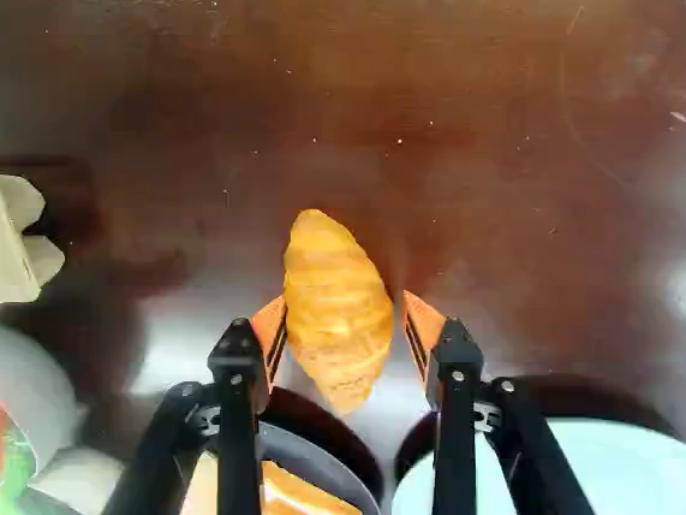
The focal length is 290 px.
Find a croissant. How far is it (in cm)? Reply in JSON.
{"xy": [340, 306], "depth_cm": 15.0}
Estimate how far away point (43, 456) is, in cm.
23.1
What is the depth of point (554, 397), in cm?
19.8
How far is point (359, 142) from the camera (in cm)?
15.7
